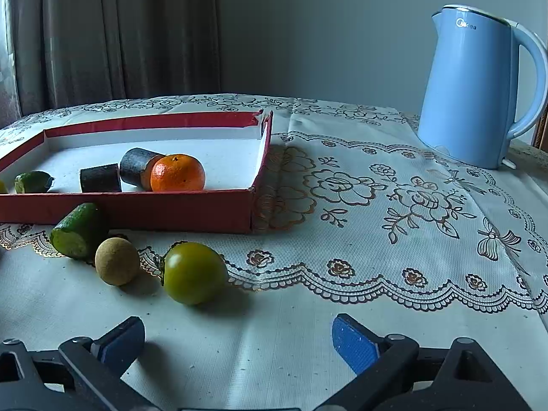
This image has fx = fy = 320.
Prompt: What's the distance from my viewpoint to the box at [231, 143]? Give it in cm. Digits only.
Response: 34.9

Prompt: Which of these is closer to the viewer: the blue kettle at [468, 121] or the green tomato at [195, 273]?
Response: green tomato

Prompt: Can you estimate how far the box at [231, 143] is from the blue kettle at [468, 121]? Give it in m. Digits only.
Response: 0.327

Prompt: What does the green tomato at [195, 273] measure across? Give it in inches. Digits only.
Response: 1.3

